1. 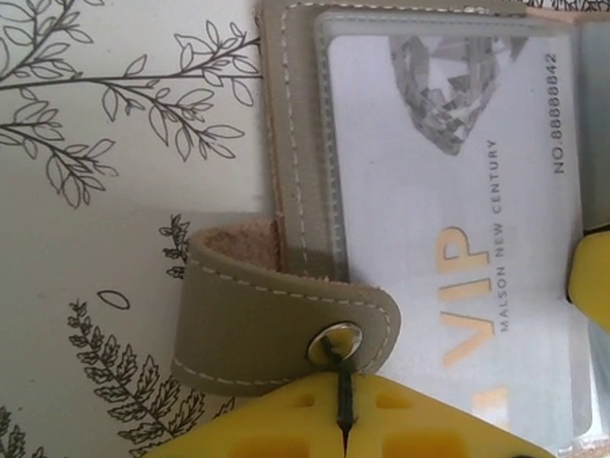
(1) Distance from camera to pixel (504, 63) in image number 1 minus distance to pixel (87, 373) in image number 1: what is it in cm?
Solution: Around 2.1 centimeters deeper.
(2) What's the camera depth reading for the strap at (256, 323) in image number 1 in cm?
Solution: Maybe 8.3 centimeters.
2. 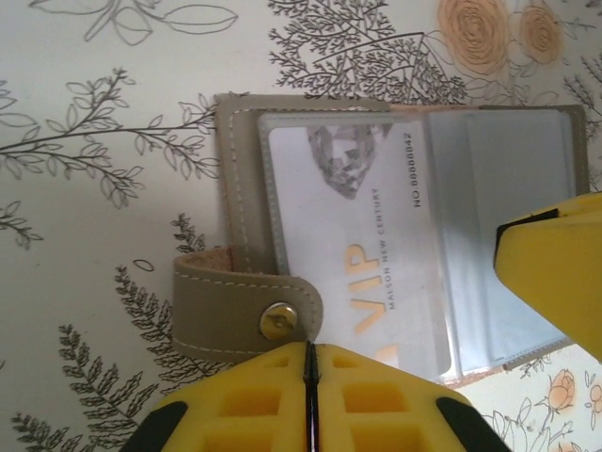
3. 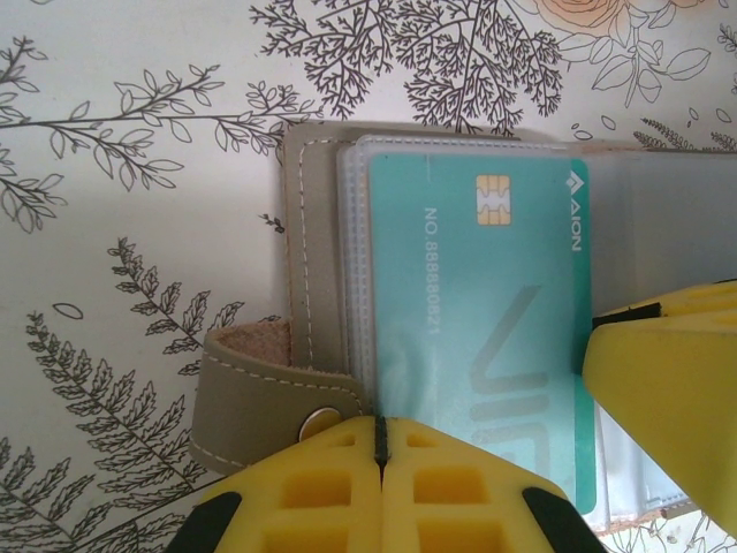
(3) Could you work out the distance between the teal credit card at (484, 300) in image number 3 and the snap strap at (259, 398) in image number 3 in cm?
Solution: I get 5.1 centimeters.
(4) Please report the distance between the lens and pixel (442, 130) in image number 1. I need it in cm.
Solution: Approximately 10.1 centimeters.
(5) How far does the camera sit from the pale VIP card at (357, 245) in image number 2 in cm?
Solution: Estimated at 11.2 centimeters.
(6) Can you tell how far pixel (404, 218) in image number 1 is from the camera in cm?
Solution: About 9.8 centimeters.
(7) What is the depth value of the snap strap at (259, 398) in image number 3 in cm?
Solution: Close to 8.0 centimeters.
